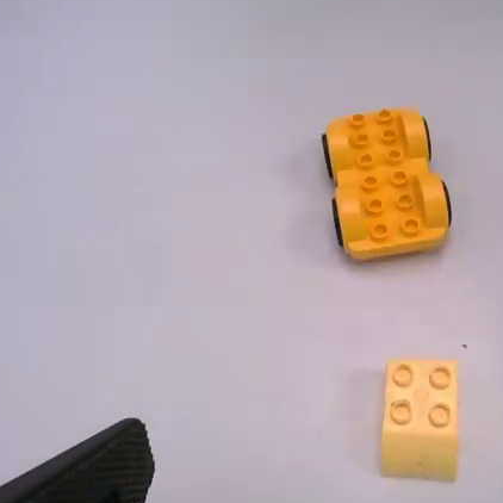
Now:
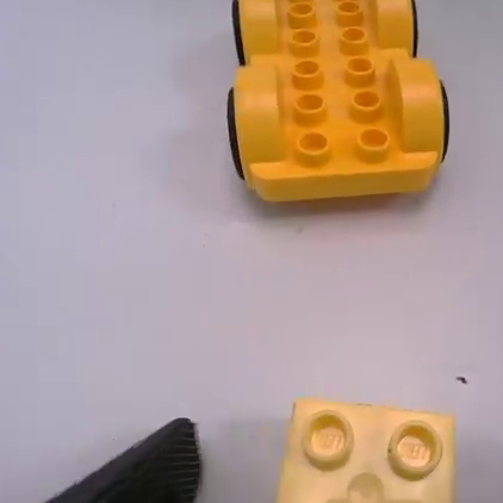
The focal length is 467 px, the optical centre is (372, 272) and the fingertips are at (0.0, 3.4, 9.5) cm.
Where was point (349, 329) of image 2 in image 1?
[405, 324]
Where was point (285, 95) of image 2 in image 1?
[362, 201]
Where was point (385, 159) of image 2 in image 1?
[418, 234]
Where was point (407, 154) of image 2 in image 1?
[429, 229]
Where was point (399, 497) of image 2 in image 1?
[435, 395]
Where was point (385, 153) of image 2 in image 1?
[418, 232]
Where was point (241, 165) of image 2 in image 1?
[342, 242]
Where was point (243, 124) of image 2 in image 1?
[344, 221]
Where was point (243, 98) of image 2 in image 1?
[342, 205]
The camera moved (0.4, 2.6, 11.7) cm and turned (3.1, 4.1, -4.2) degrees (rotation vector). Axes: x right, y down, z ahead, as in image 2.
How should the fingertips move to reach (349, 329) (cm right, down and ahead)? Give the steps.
Same point in image 1: (405, 324)
Lens distortion: small
Without the rotation = (405, 324) rotated by (-3.1, -4.1, 4.2) degrees = (367, 351)
Parallax in y = 351 - 329 = 22 px
Pixels from centre = 351 - 272 = 79 px
Depth = (focal length * move down - pixels from centre * move ahead) / parallax = (467 * 2.6 - 79 * 11.7) / 22 = (1214.2 - 924.3) / 22 = 289.9 / 22 = 13.2 cm
Right of the camera = (x - centre x) * depth / focal length = (349 - 372) * 13.2 / 467 = -0.7 cm
Down from the camera = (y - centre y) * depth / focal length = (329 - 272) * 13.2 / 467 = 1.6 cm
From the fingertips = (right, down, depth) - fingertips = (-0.7, 1.6, 13.2) - (0.0, 3.4, 9.5) = (-0.7, -1.8, 3.7) cm
Between the fingers? no
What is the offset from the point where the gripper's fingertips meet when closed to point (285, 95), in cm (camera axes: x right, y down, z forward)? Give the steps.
Same point in image 1: (362, 201)
Lens distortion: small
Without the rotation = (362, 201) rotated by (-3.1, -4.1, 4.2) degrees = (333, 225)
Parallax in y = 225 - 95 = 130 px
Pixels from centre = 225 - 272 = -47 px
Depth = (focal length * move down - pixels from centre * move ahead) / parallax = (467 * 2.6 - (-47) * 11.7) / 130 = (1214.2 - (-549.9)) / 130 = 1764.1 / 130 = 13.6 cm
Right of the camera = (x - centre x) * depth / focal length = (285 - 372) * 13.6 / 467 = -2.5 cm
Down from the camera = (y - centre y) * depth / focal length = (95 - 272) * 13.6 / 467 = -5.2 cm
From the fingertips = (right, down, depth) - fingertips = (-2.5, -5.2, 13.6) - (0.0, 3.4, 9.5) = (-2.5, -8.6, 4.1) cm
Between the fingers? no
